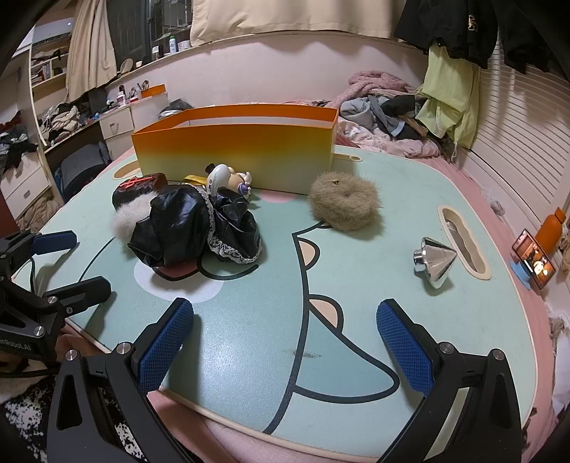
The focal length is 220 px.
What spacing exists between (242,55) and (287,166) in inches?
56.05

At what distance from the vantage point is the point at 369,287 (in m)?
0.126

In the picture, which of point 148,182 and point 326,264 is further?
point 148,182

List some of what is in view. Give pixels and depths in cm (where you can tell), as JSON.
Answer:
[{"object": "crumpled black bag", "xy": [196, 228], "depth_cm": 12.2}, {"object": "tan fur ring", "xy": [344, 204]}, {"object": "small figurine", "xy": [224, 180], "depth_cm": 17.5}, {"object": "open orange container", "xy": [235, 149], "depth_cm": 18.7}, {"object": "pale green table", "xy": [249, 356], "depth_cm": 9.6}]

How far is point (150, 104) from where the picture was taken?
3.665 feet

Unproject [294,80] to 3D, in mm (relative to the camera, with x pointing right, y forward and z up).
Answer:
(73, 1116, 989)

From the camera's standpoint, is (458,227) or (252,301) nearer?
(252,301)

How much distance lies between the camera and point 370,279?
131mm

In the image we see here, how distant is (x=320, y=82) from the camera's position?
3.591 feet

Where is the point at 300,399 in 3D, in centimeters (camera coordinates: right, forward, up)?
(0.8, 7.9, -7.3)

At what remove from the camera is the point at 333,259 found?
0.474ft

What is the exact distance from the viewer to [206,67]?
109.7 centimetres

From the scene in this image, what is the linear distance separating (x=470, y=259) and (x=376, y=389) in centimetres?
15.3

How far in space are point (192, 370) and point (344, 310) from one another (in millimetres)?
88

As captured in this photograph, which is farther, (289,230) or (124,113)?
(124,113)

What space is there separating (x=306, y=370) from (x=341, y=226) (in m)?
0.108

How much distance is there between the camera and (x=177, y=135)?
0.607 feet

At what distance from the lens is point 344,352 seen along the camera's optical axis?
9.6 centimetres
